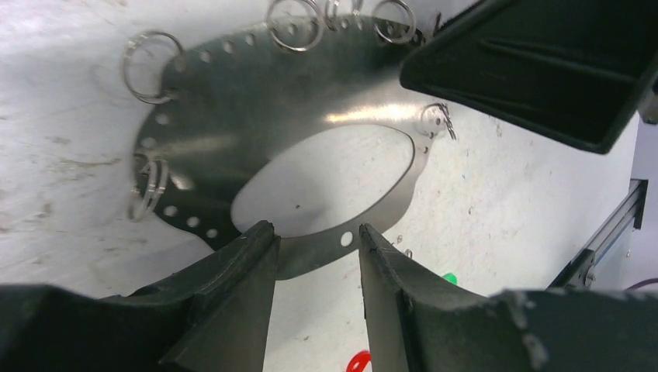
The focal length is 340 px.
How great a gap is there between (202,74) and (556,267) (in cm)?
44.4

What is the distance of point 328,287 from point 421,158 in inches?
3.78

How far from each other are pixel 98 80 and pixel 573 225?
18.89 inches

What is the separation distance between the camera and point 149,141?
119mm

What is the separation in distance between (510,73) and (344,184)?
8.8 centimetres

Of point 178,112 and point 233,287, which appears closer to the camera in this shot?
point 233,287

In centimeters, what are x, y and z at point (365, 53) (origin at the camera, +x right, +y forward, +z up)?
(1.9, 16.6, 6.8)

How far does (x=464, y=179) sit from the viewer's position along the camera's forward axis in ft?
0.791

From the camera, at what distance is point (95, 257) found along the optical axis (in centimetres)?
11.6

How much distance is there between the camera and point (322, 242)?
17.6 centimetres

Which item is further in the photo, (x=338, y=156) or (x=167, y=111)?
(x=338, y=156)

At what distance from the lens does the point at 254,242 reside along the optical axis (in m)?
0.114

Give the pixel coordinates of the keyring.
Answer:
[161,180]

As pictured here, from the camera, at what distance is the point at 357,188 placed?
18.2cm

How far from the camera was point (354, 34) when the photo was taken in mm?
160

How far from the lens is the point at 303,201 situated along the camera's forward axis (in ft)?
0.535

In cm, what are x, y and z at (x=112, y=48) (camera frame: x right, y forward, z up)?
(-6.9, 10.7, 4.6)

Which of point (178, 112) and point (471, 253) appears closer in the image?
point (178, 112)
